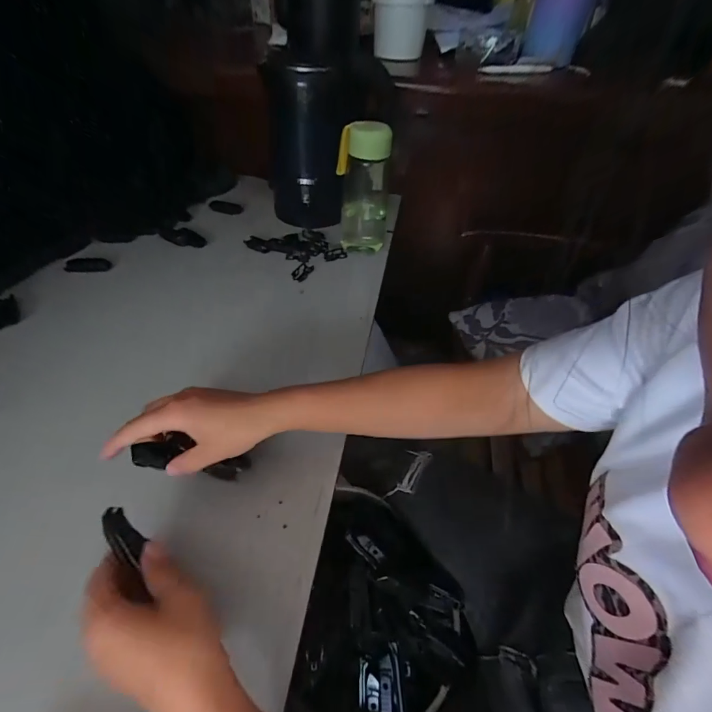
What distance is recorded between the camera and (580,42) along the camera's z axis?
764 millimetres

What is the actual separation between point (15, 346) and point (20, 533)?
26.3 cm

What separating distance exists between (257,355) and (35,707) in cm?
52.5

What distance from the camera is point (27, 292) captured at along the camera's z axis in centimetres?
57.3

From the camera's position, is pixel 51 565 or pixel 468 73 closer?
pixel 51 565

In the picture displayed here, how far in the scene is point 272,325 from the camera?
27.51 inches

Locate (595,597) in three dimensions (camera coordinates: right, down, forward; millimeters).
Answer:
(166, 169, 264)

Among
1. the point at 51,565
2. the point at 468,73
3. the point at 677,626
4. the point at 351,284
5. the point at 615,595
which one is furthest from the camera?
the point at 468,73

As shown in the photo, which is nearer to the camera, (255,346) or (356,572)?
(356,572)

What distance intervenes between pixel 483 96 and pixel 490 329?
0.446 m

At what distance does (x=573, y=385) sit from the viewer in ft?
0.931

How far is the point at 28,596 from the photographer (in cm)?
33.9

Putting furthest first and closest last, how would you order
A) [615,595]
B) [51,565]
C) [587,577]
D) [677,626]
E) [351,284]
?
[351,284]
[51,565]
[587,577]
[615,595]
[677,626]

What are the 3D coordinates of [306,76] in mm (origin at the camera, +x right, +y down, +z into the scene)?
(-76, -419, 576)

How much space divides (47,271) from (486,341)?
0.795m

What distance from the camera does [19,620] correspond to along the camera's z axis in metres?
0.325

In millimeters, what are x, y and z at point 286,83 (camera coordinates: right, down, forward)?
(-107, -416, 584)

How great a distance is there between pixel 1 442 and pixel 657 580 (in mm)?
610

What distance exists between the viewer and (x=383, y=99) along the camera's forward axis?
2.204 feet

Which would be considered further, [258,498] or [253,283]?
[253,283]

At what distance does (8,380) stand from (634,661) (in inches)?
26.42

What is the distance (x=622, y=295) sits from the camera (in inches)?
30.15

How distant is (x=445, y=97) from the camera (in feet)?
2.378
